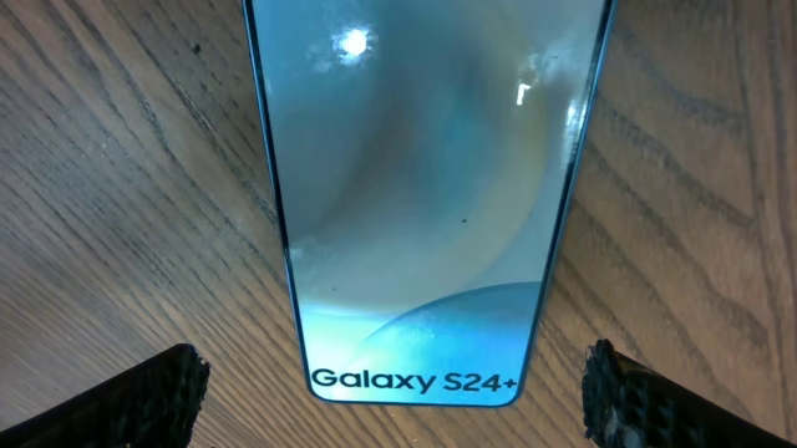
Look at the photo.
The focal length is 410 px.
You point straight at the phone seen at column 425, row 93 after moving one centimetre to the right and six centimetres up.
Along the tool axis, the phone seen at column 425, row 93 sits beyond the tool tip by two centimetres.
